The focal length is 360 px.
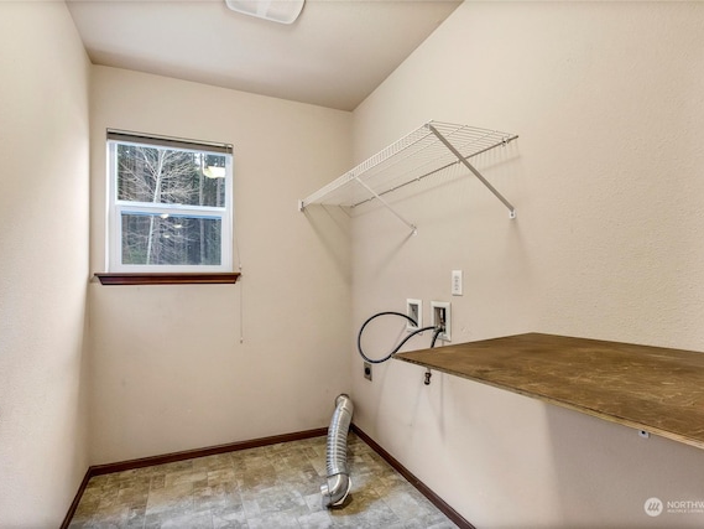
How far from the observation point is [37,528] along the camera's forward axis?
4.17 ft

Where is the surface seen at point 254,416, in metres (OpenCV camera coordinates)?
(-0.67, 1.03, 2.40)

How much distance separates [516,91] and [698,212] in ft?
2.52

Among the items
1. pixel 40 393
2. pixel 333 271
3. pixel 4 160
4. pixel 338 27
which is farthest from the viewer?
pixel 333 271

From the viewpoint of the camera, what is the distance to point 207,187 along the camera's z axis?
2357mm

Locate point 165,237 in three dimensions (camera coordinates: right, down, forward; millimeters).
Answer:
(-1200, -173, 2243)

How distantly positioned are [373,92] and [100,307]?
219cm

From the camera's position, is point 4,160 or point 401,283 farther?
point 401,283

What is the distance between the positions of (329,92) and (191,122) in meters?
0.94

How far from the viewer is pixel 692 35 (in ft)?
3.04

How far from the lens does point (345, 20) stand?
1728 millimetres

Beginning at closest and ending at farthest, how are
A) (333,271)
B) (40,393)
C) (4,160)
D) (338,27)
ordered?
(4,160)
(40,393)
(338,27)
(333,271)

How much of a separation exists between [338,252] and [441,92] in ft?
4.24

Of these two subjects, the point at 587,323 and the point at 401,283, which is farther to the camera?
the point at 401,283

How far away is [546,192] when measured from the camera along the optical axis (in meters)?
1.29

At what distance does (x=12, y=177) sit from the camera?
1105 millimetres

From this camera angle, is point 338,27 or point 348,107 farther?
point 348,107

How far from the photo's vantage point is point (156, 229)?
87.6 inches

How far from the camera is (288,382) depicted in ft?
8.22

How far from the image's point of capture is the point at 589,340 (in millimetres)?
1146

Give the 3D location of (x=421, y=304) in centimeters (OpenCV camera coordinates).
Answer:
(37, 21, 192)

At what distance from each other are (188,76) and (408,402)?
2.39m

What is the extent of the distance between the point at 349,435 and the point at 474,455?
1217 millimetres
